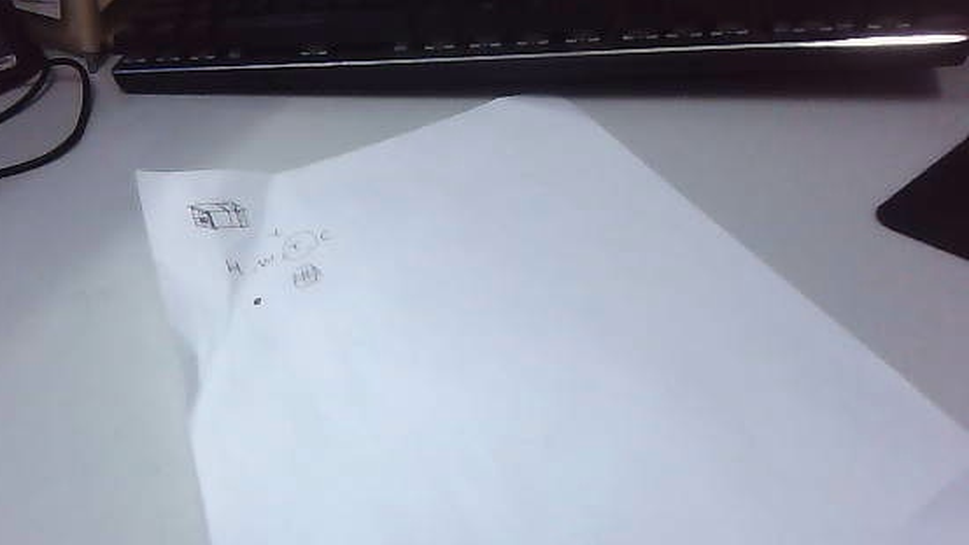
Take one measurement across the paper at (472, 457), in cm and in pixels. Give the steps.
Physical span ≈ 21.6 cm
Endpoints: (206, 511), (895, 373)
Span in the image = √((895 - 206)² + (511 - 373)²) = 703 px
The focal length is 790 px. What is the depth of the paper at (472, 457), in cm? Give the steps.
Depth = focal length × physical span / span in the image = 790 × 21.6 / 703 = 24.3 cm
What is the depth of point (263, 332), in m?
0.304
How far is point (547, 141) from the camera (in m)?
0.366
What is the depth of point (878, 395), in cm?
24.0
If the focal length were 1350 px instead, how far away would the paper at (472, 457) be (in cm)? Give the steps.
Depth = focal length × physical span / span in the image = 1350 × 21.6 / 703 = 41.5 cm
